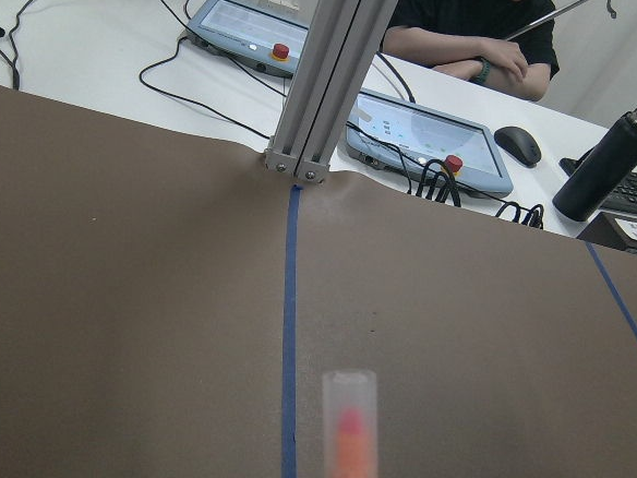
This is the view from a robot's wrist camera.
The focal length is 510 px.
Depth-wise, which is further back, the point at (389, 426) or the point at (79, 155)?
point at (79, 155)

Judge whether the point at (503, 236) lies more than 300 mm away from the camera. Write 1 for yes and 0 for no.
1

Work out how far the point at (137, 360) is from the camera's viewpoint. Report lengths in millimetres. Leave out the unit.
346

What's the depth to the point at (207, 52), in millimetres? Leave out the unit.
923

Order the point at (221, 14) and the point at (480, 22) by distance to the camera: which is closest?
point at (221, 14)

